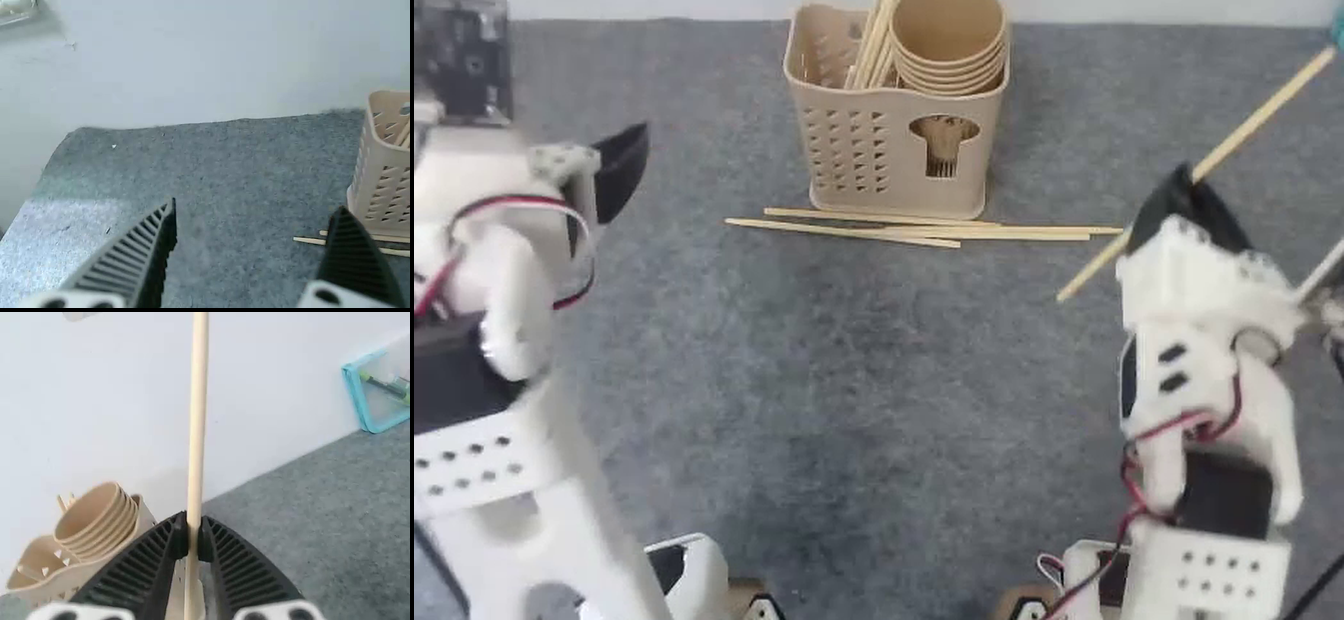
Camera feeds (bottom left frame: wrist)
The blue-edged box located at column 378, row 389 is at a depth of 17.6 inches.
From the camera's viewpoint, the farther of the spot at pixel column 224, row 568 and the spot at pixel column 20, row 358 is the spot at pixel column 20, row 358.
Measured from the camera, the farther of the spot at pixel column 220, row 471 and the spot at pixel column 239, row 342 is the spot at pixel column 220, row 471.
